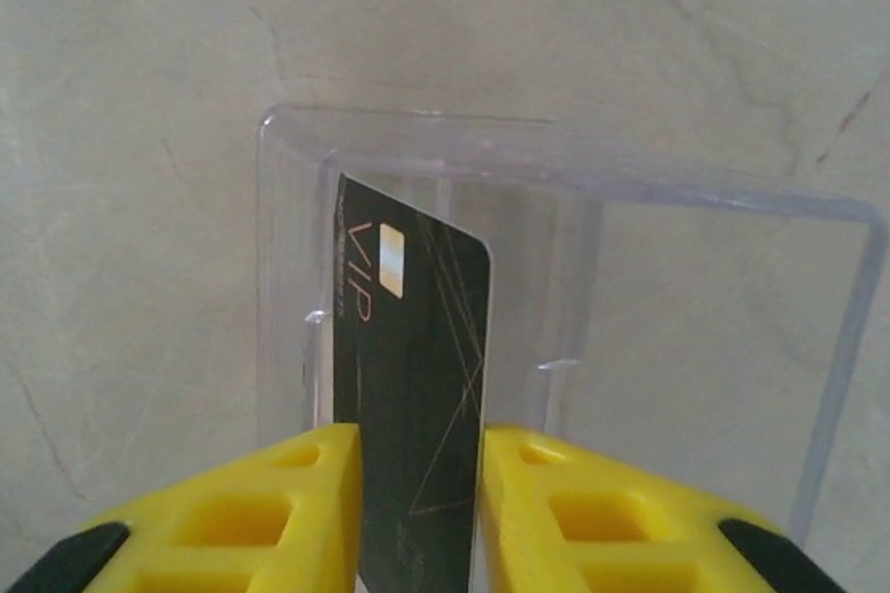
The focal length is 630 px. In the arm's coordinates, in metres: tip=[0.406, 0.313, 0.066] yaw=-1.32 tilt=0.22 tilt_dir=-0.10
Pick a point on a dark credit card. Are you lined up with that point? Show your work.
Dark credit card: at (408, 346)
Spot straight below the gripper: (419, 457)
Gap right in the picture ≈ -0.001 m
Gap up in the picture ≈ 0.016 m
Picture right, in the arm's axes = (cos(yaw), sin(yaw)) = (cos(-1.32), sin(-1.32)) = (0.248, -0.969)
Picture up, in the arm's axes = (-sin(yaw), cos(yaw)) = (0.969, 0.248)
Move = gap right × picture right + gap up × picture up = -0.001 × (0.248, -0.969) + 0.016 × (0.969, 0.248) = (0.015, 0.005) m
New position = tip + move = (0.406, 0.313) + (0.015, 0.005) = (0.421, 0.318) m
Length of the move = √(0.015² + 0.005²) = 0.016 m
Lined up (within 0.02 m)? 0.016 < 0.02, so yes
